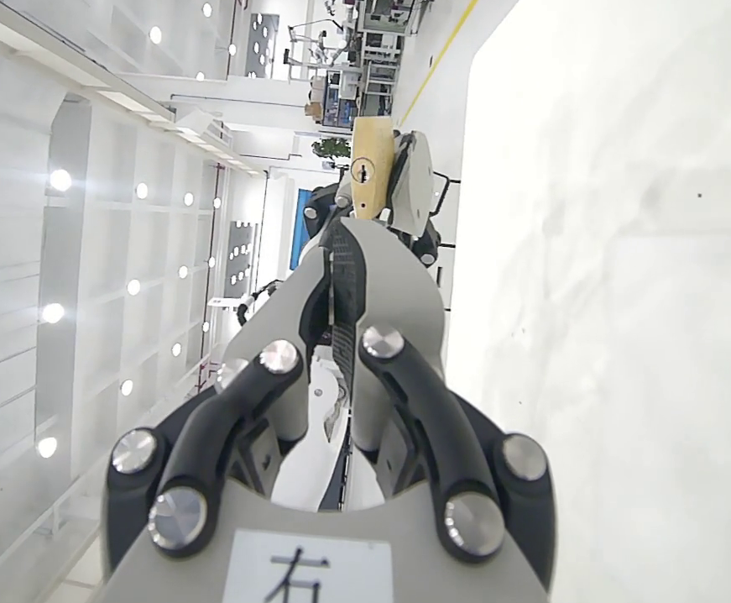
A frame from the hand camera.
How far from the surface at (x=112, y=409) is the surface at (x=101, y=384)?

18.3in

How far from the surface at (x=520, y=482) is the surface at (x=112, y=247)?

213.1in

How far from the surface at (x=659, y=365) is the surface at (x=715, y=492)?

2.5in

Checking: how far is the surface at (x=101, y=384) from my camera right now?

180.0in

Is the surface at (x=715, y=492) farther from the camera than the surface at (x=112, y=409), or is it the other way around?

the surface at (x=112, y=409)

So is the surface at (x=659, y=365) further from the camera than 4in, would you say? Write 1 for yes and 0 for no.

1

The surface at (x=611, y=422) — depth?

10.7in

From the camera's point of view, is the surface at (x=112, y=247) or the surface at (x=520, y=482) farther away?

the surface at (x=112, y=247)

